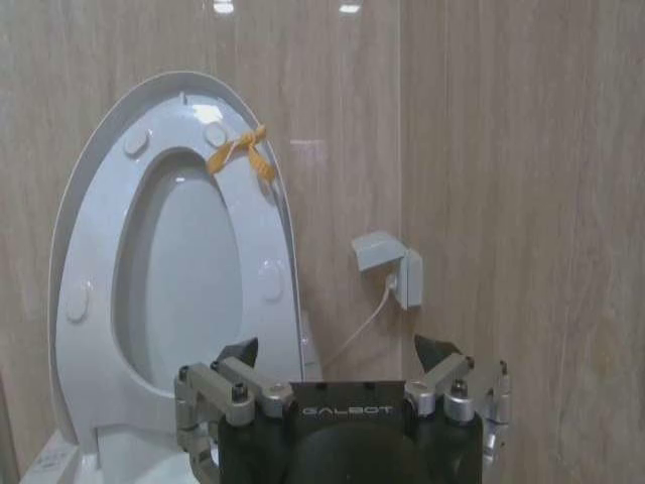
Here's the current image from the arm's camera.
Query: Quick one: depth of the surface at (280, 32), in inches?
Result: About 31.4 in from the camera.
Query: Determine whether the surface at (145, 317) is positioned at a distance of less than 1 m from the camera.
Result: yes
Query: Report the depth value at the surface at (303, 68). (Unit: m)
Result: It's roughly 0.812 m from the lens.
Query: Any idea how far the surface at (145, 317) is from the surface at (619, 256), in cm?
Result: Straight line: 62.6 cm.
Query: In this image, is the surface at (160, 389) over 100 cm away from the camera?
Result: no
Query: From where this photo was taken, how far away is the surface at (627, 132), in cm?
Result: Close to 27.7 cm.
